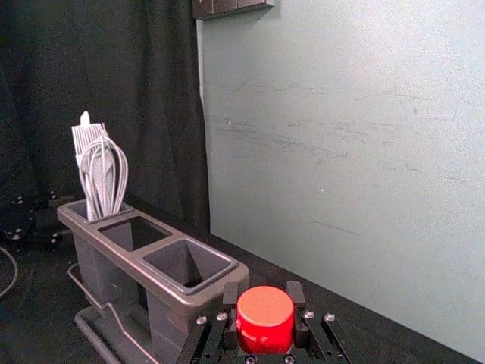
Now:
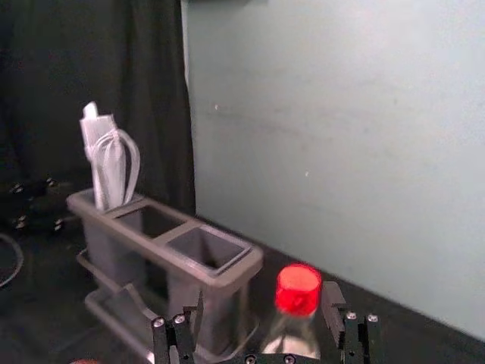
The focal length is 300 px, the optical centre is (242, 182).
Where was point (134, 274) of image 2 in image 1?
[123, 291]
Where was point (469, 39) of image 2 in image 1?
out of view
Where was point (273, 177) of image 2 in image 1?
[287, 194]
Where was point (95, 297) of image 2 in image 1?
[84, 316]
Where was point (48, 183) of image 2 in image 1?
[51, 195]
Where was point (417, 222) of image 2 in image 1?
[446, 243]
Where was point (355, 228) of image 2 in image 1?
[376, 249]
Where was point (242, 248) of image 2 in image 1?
[229, 263]
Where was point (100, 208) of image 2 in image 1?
[89, 219]
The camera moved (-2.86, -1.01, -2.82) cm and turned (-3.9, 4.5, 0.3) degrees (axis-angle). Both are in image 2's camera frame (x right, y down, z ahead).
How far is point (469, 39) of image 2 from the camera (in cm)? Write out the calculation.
In image 1: out of view, so can't triangulate
Depth by eye ≈ 51.8 cm
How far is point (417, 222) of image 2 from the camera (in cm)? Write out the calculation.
In image 1: (446, 243)
Lens distortion: small
Without the rotation = (446, 243) rotated by (3.9, -4.5, -0.3) degrees = (412, 219)
Disparity in x = 412 - 417 = -5 px, too small to triangulate
Depth by eye ≈ 65.4 cm
